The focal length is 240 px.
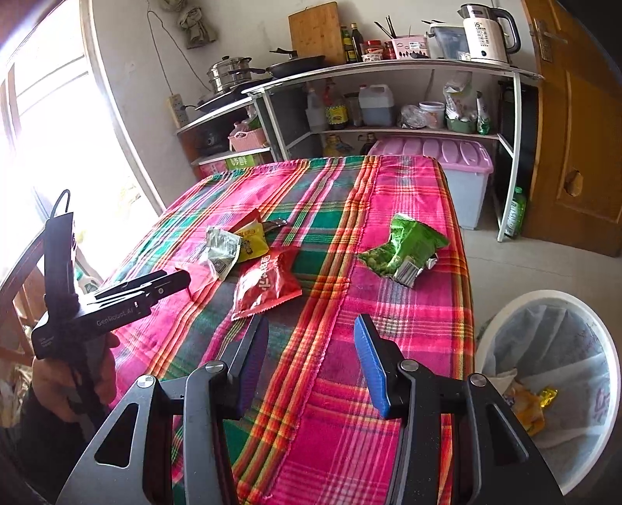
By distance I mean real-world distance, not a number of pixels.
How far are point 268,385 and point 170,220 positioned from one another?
17.64 inches

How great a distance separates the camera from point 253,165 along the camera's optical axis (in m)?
1.222

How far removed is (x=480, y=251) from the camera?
811 millimetres

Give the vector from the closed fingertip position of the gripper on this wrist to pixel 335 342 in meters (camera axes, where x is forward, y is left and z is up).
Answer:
(0.049, -0.019, -0.026)

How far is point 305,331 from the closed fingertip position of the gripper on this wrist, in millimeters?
68

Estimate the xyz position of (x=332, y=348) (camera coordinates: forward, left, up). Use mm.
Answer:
(174, -17, -66)

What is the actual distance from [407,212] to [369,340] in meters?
0.223

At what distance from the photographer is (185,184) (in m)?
1.366

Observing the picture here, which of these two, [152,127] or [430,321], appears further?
[152,127]

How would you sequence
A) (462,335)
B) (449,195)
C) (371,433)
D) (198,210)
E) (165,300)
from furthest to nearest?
(198,210) > (449,195) > (165,300) > (462,335) > (371,433)

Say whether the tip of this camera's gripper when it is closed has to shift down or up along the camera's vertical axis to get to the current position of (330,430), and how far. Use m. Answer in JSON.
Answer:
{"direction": "down", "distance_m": 0.075}

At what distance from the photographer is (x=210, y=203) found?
0.457 metres

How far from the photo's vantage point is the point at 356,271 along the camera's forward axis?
224mm

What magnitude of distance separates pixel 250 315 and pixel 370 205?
0.201m

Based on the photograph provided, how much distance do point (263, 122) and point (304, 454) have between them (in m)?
1.125

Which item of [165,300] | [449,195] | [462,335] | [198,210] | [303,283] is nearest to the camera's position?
[462,335]

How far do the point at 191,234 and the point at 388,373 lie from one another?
1.301 feet

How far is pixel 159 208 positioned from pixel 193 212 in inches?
45.84

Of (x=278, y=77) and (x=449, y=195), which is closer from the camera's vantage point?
(x=449, y=195)

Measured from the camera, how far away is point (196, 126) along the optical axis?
1225 mm

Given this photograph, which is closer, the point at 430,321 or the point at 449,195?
the point at 430,321

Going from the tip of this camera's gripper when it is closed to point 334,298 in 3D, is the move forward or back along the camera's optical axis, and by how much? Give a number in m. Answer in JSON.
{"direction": "forward", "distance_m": 0.080}

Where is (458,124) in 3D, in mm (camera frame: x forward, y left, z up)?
(781, -661, 609)

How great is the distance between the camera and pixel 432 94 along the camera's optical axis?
0.868 m

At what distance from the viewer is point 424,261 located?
0.194 metres

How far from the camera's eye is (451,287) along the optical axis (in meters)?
0.183

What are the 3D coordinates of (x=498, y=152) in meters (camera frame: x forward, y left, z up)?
(0.798, -0.920, 0.528)
